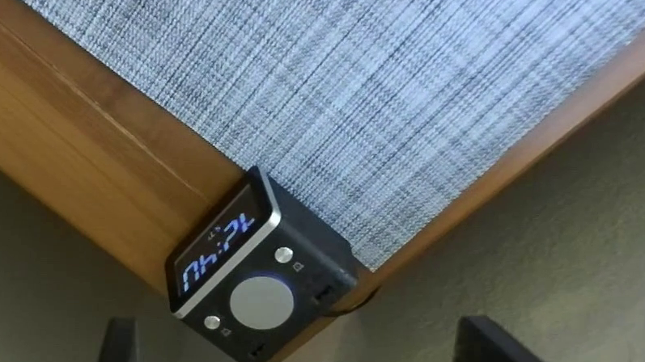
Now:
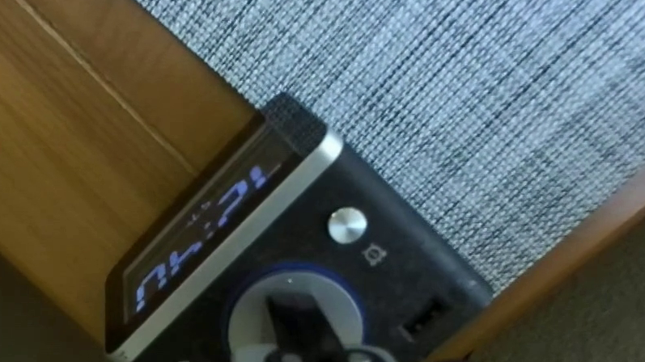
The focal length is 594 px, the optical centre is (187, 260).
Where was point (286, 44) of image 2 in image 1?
[258, 134]
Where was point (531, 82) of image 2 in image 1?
[396, 151]
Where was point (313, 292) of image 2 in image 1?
[269, 285]
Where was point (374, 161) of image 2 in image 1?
[311, 194]
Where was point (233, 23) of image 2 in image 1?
[228, 124]
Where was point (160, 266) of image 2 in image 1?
[194, 262]
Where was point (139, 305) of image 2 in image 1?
[185, 285]
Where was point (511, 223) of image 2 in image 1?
[389, 225]
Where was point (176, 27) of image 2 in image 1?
[196, 127]
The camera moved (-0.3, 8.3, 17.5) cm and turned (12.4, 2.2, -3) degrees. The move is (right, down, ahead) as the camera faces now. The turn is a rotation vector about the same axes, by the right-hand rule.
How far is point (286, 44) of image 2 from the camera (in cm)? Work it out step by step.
Same point in image 1: (258, 134)
Lens distortion: small
With the camera's turn undone = (258, 134) rotated by (-12.4, -2.2, 3) degrees = (237, 268)
Shift in y = 268 - 44 = 224 px
Pixels from centre = 268 - 260 = 8 px
Depth = (focal length × move down - pixels from centre × move ahead) / shift = (594 × 8.3 - 8 × 17.5) / 224 = (4930.2 - 140) / 224 = 4790.2 / 224 = 21.4 cm
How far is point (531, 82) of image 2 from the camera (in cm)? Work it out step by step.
Same point in image 1: (396, 151)
Lens distortion: small
With the camera's turn undone = (396, 151) rotated by (-12.4, -2.2, 3) degrees = (370, 291)
Shift in y = 291 - 82 = 209 px
Pixels from centre = 291 - 260 = 31 px
Depth = (focal length × move down - pixels from centre × move ahead) / shift = (594 × 8.3 - 31 × 17.5) / 209 = (4930.2 - 542.5) / 209 = 4387.7 / 209 = 21.0 cm
